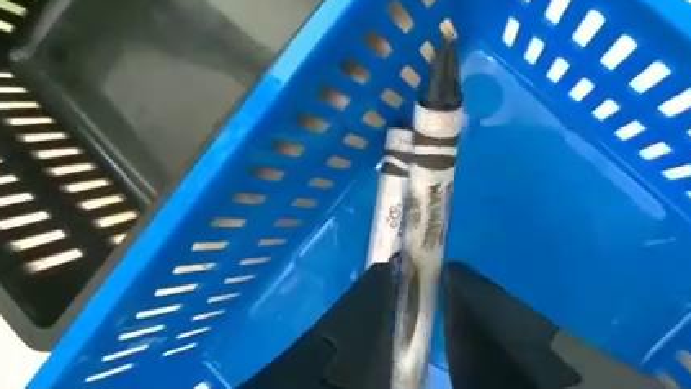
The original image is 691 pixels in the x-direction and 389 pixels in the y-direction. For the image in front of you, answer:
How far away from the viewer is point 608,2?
8.3 cm

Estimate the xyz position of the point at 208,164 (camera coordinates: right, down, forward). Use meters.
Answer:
(-0.025, -0.005, 0.098)

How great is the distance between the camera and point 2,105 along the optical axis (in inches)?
6.25

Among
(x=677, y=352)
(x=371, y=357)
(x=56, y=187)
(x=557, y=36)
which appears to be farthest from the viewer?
(x=56, y=187)

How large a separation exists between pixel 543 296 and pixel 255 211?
7.5 cm

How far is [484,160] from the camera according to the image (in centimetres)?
13.6

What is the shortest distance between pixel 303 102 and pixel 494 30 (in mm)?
53

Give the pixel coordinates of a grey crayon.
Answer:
(415, 206)

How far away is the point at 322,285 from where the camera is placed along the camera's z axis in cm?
15.0

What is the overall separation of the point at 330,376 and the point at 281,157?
5.8 centimetres

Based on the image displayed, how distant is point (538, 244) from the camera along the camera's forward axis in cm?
13.4

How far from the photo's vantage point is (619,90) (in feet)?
0.339

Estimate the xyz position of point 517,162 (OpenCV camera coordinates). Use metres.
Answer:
(0.044, -0.008, 0.134)

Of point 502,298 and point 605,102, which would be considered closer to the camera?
point 502,298

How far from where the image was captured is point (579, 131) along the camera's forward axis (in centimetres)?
13.0

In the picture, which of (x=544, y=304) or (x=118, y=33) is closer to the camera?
(x=544, y=304)

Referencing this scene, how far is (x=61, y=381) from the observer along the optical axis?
11.3 centimetres

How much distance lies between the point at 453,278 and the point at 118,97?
123 mm
